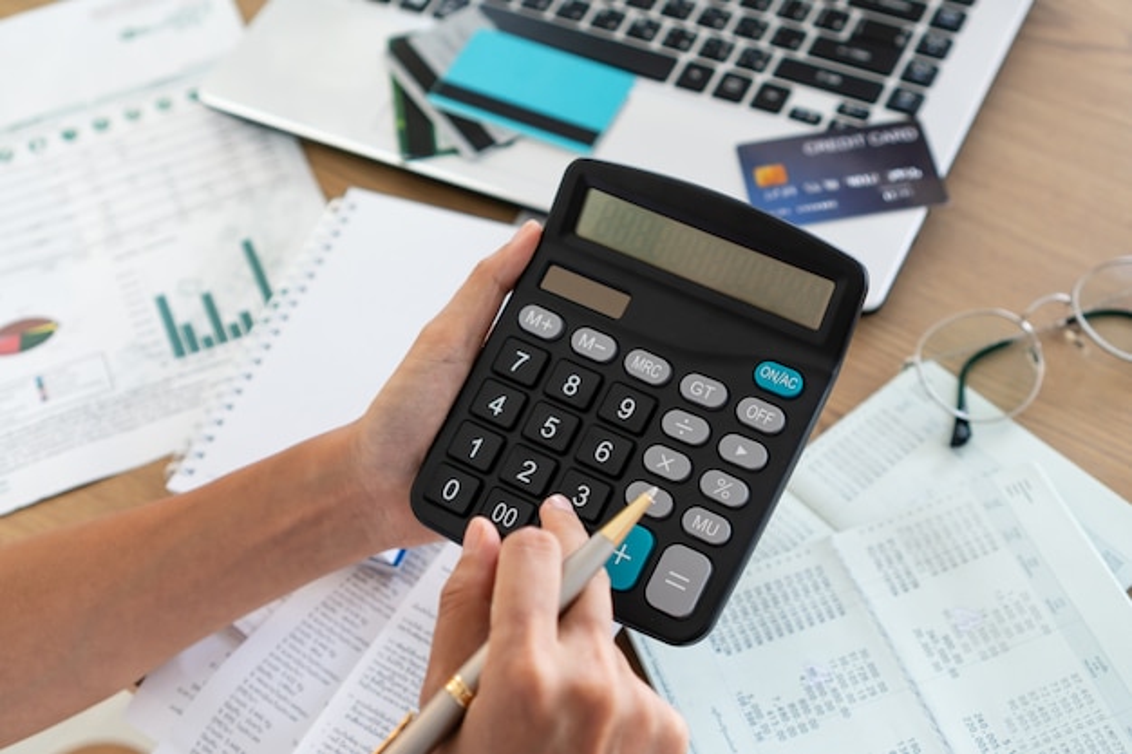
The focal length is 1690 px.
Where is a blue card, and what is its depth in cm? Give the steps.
Pixel: (841, 174)
Endpoints: (744, 179), (933, 167)
Size in the image = √((933 − 744)² + (179 − 167)²) = 189 px
Actual size ≈ 8.5 cm
Depth = focal length × actual size ÷ size in the image = 1690 × 8.5 ÷ 189 = 76.0 cm
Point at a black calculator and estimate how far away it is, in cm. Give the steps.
Pixel: (648, 384)
Endpoints: (579, 514), (749, 207)
Size in the image = √((749 − 579)² + (514 − 207)²) = 351 px
Actual size ≈ 13.1 cm
Depth = focal length × actual size ÷ size in the image = 1690 × 13.1 ÷ 351 = 63.1 cm
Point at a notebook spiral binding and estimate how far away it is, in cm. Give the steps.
Pixel: (263, 337)
Endpoints: (169, 481), (346, 203)
Size in the image = √((346 − 169)² + (481 − 203)²) = 330 px
Actual size ≈ 14.8 cm
Depth = focal length × actual size ÷ size in the image = 1690 × 14.8 ÷ 330 = 75.8 cm
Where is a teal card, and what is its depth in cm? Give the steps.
Pixel: (532, 89)
Endpoints: (445, 73), (621, 105)
Size in the image = √((621 − 445)² + (105 − 73)²) = 179 px
Actual size ≈ 8.4 cm
Depth = focal length × actual size ÷ size in the image = 1690 × 8.4 ÷ 179 = 79.3 cm
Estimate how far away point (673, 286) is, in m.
0.646
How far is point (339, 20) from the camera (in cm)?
84.0
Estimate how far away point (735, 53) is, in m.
0.794
